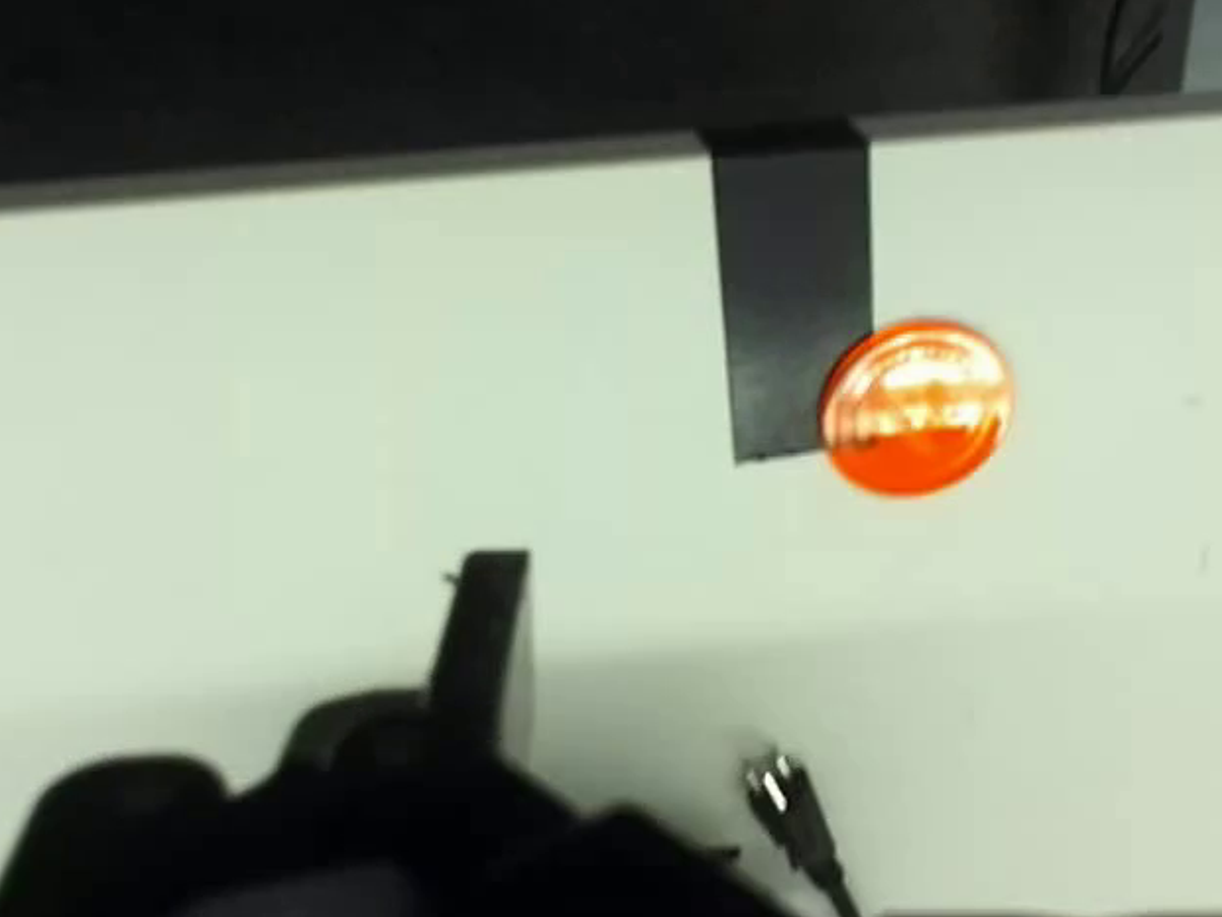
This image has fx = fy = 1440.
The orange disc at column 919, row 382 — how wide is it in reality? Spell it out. Sixty-seven millimetres.
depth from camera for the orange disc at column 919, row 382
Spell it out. Four hundred ninety-two millimetres.
